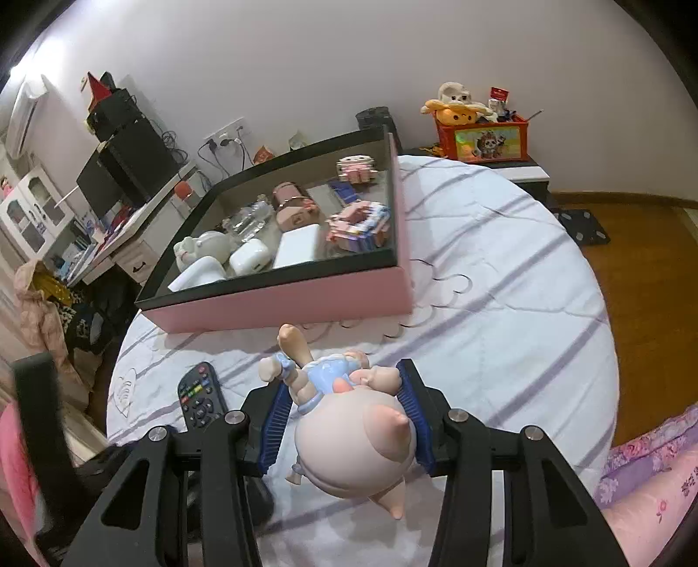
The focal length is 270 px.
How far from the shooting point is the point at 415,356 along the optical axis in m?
0.160

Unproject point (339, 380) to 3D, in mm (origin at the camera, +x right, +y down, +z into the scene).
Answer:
(-2, 31, 100)

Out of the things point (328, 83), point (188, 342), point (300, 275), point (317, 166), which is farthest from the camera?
point (328, 83)

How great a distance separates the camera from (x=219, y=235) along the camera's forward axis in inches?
10.88

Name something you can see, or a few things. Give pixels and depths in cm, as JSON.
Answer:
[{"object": "pink box", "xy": [279, 301], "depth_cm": 18.7}, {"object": "pig figurine", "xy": [349, 432], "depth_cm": 7.5}]

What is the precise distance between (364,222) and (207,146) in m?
1.236

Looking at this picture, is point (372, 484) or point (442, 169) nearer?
point (372, 484)

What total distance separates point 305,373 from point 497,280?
0.145 metres

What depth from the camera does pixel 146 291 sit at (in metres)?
0.249

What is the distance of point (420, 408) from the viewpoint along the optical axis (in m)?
0.082

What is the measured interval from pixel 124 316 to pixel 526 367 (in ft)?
6.107

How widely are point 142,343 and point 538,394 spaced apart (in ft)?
1.333

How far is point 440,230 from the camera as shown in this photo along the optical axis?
215mm

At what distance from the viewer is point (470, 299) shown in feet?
0.553

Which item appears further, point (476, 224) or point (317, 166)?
point (317, 166)

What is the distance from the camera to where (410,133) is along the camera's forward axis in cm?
94.4

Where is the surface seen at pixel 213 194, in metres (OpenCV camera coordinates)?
(-0.205, -0.163, 0.364)

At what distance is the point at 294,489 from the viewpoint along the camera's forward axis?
131 millimetres
